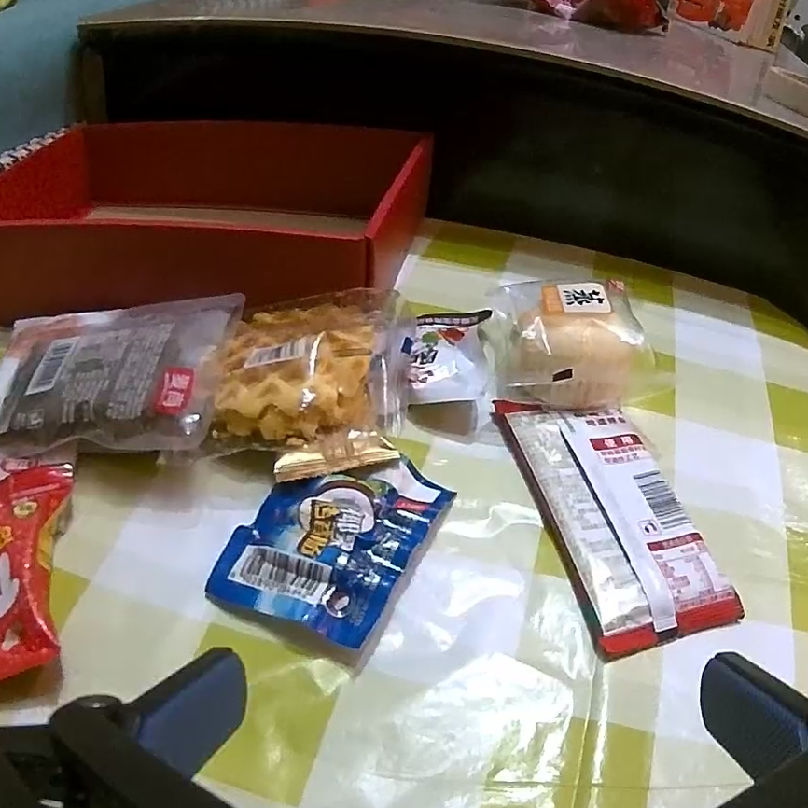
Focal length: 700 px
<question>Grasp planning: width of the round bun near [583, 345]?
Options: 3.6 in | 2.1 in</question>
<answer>2.1 in</answer>
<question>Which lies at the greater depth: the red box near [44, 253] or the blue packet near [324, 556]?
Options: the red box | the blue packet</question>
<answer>the red box</answer>
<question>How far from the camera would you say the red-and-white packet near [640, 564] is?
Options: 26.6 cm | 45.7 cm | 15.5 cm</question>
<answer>26.6 cm</answer>
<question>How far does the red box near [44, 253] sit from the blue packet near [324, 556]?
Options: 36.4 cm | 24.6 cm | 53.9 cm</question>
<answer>24.6 cm</answer>
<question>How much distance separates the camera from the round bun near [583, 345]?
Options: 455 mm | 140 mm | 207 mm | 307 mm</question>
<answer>307 mm</answer>
